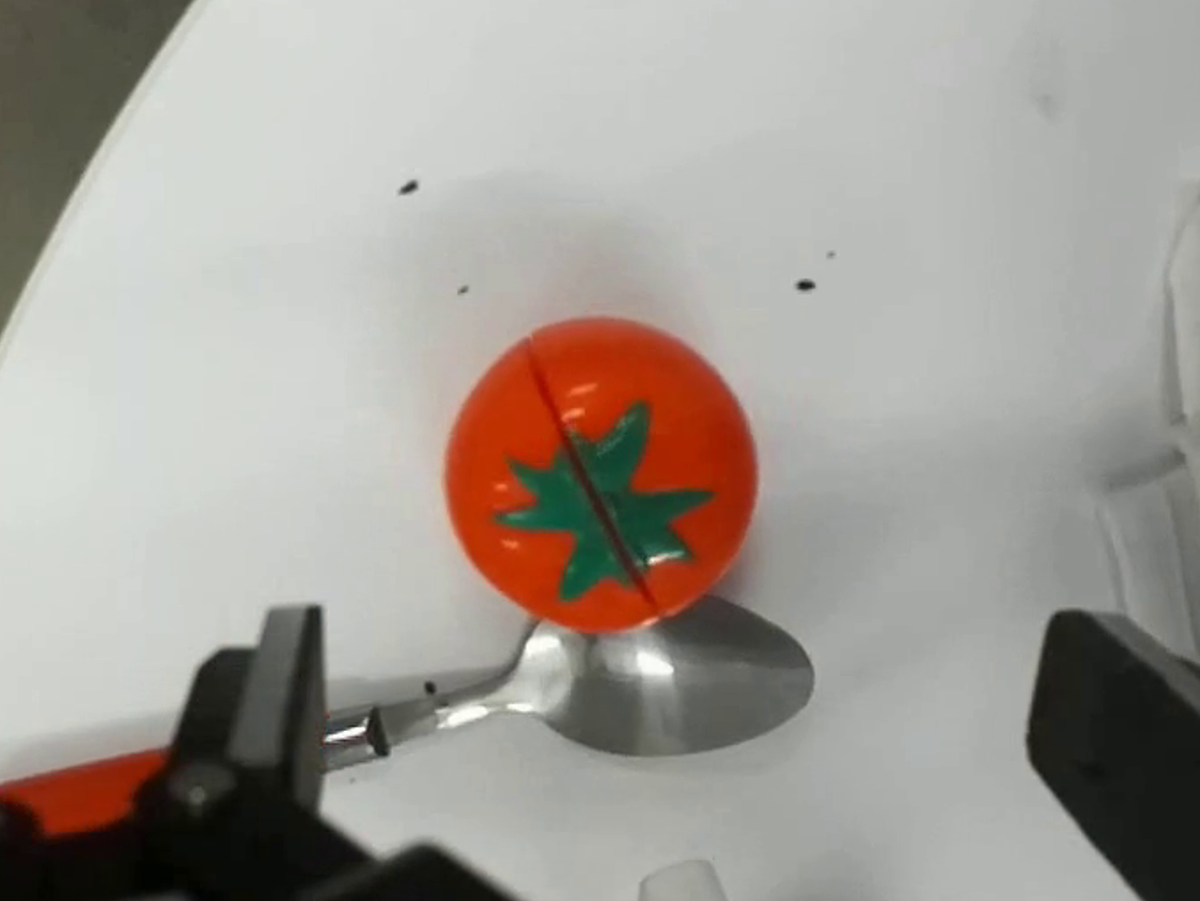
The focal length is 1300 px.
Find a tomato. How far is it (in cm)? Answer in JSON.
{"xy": [598, 454], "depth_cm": 22.4}
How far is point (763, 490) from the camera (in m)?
0.274
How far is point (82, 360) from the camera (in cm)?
27.6
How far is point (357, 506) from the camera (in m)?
0.282
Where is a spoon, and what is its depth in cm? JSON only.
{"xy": [685, 685], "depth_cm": 26.4}
